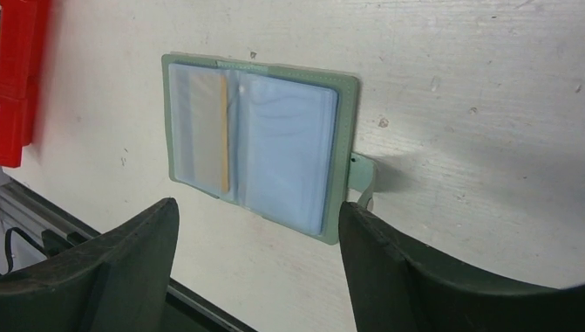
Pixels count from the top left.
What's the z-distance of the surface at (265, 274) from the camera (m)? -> It's about 0.291 meters away.
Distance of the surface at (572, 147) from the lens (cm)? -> Roughly 16.3 centimeters from the viewpoint.
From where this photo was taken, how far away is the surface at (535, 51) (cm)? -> About 16.0 centimeters.
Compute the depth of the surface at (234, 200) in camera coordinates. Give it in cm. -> The camera is 27.9 centimeters from the surface at (234, 200).
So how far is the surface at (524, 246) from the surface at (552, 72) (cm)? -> The distance is about 7.9 centimeters.
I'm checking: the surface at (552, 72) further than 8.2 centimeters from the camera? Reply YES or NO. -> YES
